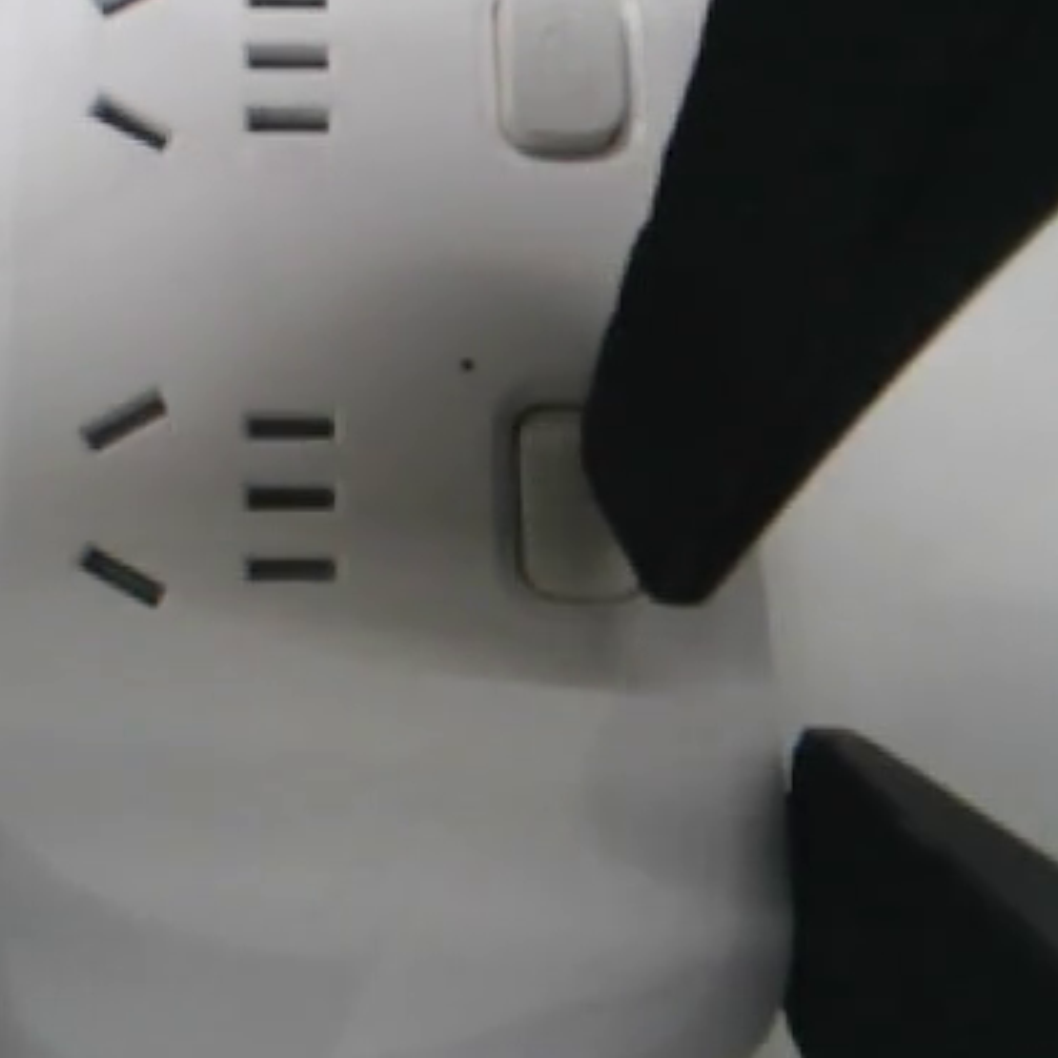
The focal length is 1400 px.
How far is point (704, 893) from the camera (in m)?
0.103
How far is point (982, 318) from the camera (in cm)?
15.6
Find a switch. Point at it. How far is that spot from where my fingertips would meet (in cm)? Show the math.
Where the fingertips would meet: at (366, 897), depth ≈ 12.0 cm
Switch: at (570, 559), depth ≈ 10.8 cm
Forward = object depth - fingertip depth = 10.8 - 12.0 = -1.2 cm
Right of the fingertips ≈ 1.6 cm
Down from the fingertips ≈ -2.9 cm
Distance = sqrt(forward^2 + right^2 + down^2) = sqrt((-1.2)^2 + 1.6^2 + (-2.9)^2) = 3.5 cm
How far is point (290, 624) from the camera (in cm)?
10.5
